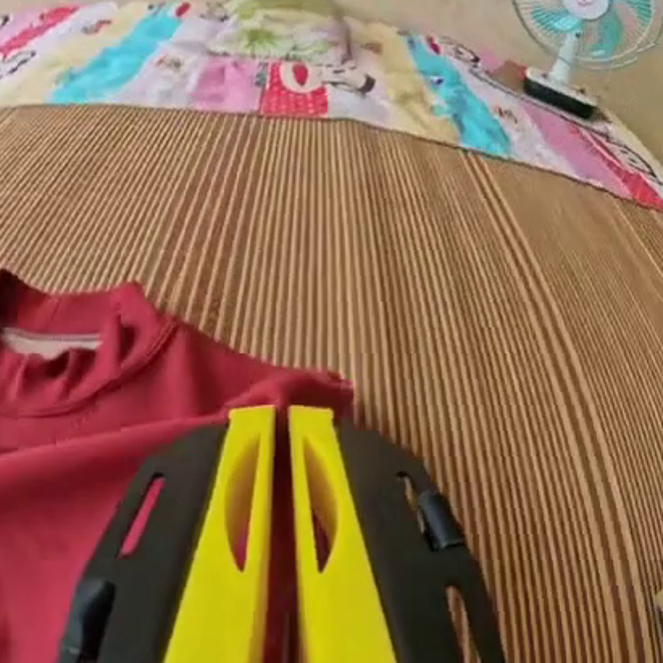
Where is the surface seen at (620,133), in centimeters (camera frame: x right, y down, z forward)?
(71.0, -50.8, 96.6)

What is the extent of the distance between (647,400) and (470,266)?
0.21 metres

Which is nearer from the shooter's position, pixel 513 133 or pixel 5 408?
pixel 5 408

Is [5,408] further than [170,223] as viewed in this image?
No

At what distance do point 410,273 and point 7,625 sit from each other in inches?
15.51

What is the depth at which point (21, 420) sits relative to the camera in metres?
0.23

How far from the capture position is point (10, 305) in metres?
0.29

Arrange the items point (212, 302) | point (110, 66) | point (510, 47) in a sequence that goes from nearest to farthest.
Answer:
point (212, 302), point (110, 66), point (510, 47)

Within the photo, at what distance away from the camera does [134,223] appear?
388mm

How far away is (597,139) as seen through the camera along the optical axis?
2.850 feet

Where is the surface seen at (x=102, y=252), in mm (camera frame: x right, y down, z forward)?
(-192, -74, 356)

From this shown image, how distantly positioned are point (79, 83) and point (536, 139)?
2.503 ft

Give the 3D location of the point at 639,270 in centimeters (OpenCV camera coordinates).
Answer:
(39.9, -9.4, 52.4)

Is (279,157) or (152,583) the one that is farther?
(279,157)

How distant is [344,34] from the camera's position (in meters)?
0.87

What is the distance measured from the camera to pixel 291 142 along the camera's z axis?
536mm

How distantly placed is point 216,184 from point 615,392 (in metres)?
0.43

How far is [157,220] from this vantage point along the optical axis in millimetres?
395

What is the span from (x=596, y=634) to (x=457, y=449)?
156 mm

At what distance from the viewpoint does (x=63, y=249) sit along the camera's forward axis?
352 millimetres

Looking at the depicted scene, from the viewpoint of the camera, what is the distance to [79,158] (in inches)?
17.83

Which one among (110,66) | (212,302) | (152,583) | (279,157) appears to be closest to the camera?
(152,583)

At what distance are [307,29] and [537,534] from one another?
0.95 m
